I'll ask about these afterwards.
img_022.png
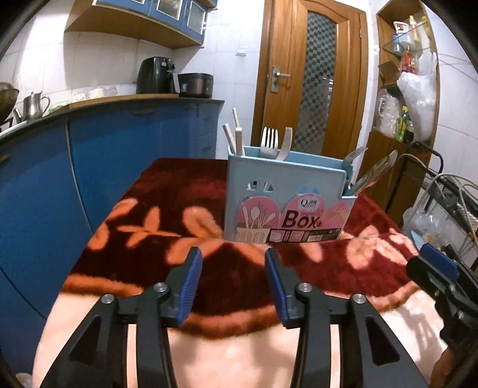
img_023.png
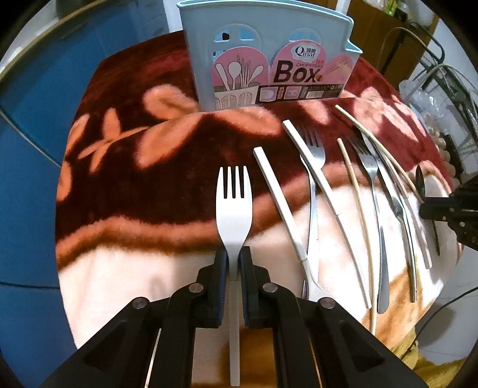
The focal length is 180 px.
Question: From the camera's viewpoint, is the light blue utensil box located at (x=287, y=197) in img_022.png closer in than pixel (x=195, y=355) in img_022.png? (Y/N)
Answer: N

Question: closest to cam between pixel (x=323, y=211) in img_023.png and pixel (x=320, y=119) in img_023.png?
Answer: pixel (x=323, y=211) in img_023.png

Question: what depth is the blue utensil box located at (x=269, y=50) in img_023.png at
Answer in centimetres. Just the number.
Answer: 11.1

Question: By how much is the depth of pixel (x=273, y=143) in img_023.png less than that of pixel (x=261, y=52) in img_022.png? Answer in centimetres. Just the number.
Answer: 88.9

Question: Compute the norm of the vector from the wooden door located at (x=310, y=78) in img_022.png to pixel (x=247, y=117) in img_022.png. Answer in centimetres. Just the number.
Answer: 61.3

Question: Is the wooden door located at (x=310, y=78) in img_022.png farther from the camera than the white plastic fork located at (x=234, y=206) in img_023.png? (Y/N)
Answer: Y

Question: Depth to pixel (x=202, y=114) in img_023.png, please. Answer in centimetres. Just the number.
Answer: 16.2

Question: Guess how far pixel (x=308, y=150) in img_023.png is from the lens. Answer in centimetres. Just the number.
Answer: 13.7

